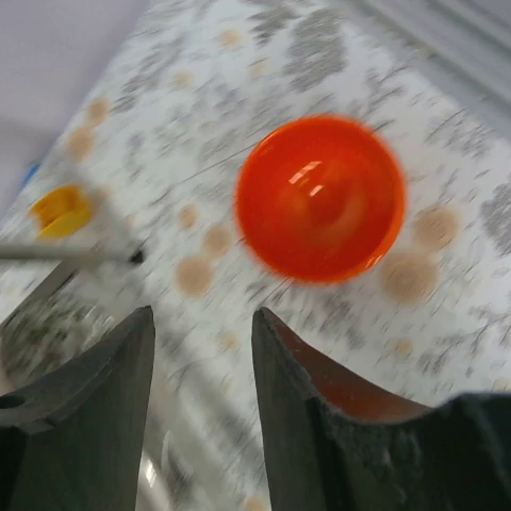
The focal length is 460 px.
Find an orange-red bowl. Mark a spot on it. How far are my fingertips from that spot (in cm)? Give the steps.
Where the fingertips would meet: pixel (202, 317), depth: about 14.9 cm
Orange-red bowl: pixel (320, 180), depth: about 33.0 cm
Ahead = object depth - fingertip depth = 33.0 - 14.9 = 18.1 cm
Right of the fingertips: about 8.4 cm
Down from the fingertips: about -7.6 cm
Distance = sqrt(ahead^2 + right^2 + down^2) = sqrt(18.1^2 + 8.4^2 + (-7.6)^2) = 21.4 cm
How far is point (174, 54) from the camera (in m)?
0.445
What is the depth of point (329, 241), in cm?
32.7
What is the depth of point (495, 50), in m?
0.320
